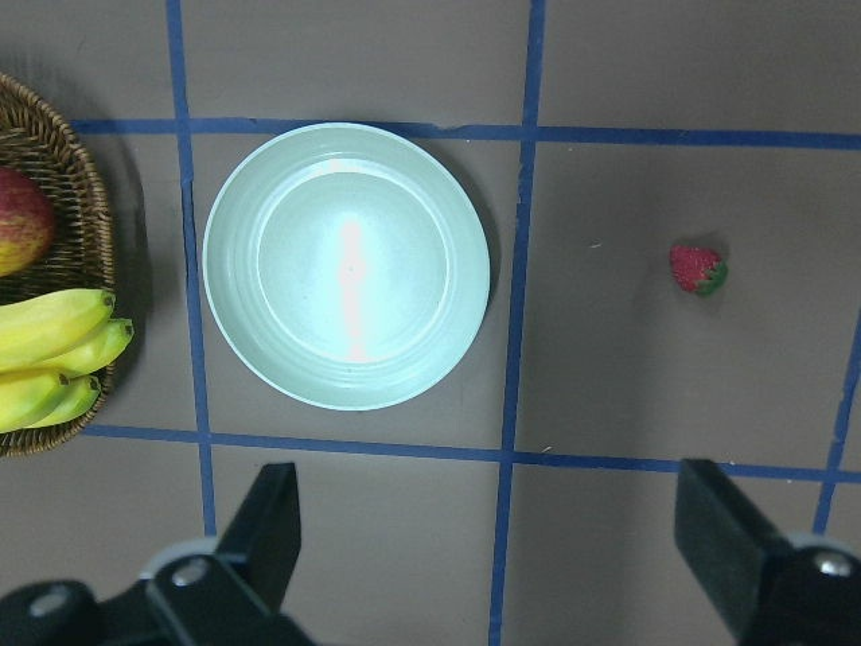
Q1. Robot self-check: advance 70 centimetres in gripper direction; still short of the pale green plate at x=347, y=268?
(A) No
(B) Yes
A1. (A) No

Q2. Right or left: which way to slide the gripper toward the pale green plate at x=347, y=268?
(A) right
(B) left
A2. (B) left

